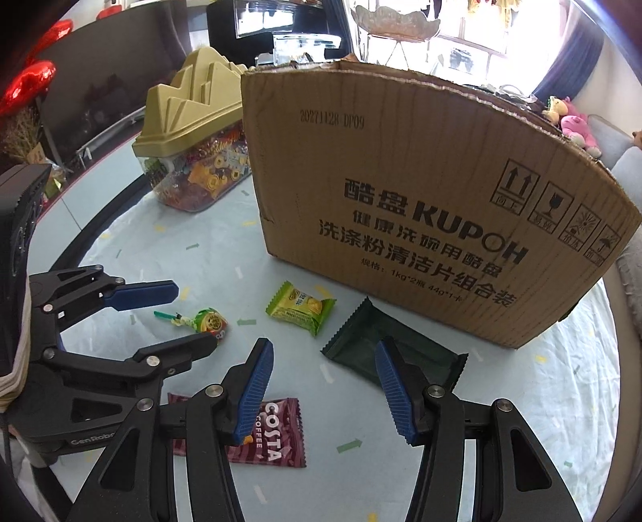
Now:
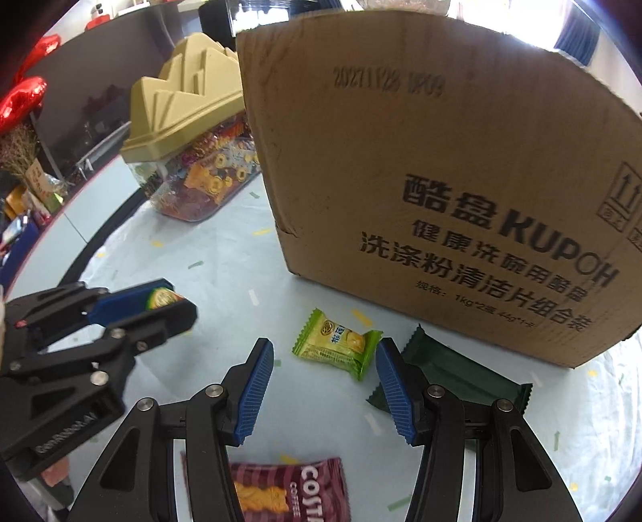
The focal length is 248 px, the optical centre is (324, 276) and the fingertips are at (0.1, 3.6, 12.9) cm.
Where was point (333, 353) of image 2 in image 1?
[296, 313]
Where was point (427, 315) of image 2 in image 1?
[373, 289]
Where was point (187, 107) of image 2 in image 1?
[195, 114]
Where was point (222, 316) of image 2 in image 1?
[212, 286]
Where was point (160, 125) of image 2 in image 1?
[171, 128]
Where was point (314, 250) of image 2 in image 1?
[286, 234]
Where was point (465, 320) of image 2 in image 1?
[404, 294]
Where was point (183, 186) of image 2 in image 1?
[186, 181]
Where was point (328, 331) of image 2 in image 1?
[294, 297]
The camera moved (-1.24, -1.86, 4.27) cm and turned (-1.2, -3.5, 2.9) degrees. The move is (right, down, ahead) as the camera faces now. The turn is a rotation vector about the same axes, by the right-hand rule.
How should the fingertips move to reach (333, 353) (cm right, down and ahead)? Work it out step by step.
In image 1: (296, 313)
Lens distortion: small
Corrected for the turn = (296, 313) rotated by (1.2, 3.5, -2.9) degrees = (313, 309)
Disparity in y = 309 − 353 = -44 px
Pixels from centre = 309 − 276 = 33 px
Depth = (focal length × move down − pixels from centre × move ahead) / disparity = (248 × (-1.86) − 33 × 4.27) / (-44) = (-461.28 − 140.91) / (-44) = -602.19 / (-44) = 13.7 cm
Right of the camera = (x − centre x) × depth / focal length = (333 − 324) × 13.7 / 248 = 0.5 cm
Down from the camera = (y − centre y) × depth / focal length = (353 − 276) × 13.7 / 248 = 4.3 cm
From the fingertips = (right, down, depth) − fingertips = (0.5, 4.3, 13.7) − (0.1, 3.6, 12.9) = (0.4, 0.7, 0.8) cm
Is that point where the fingertips would close? maybe
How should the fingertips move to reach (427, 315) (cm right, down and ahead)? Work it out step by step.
In image 1: (373, 289)
Lens distortion: too large to triangulate
Estimated depth ≈ 13.5 cm
Right of the camera ≈ 6.0 cm
Down from the camera ≈ 2.2 cm
From the fingertips = (right, down, depth) − fingertips = (6.0, 2.2, 13.5) − (0.1, 3.6, 12.9) = (5.9, -1.4, 0.6) cm
Is that point where the fingertips would close? no
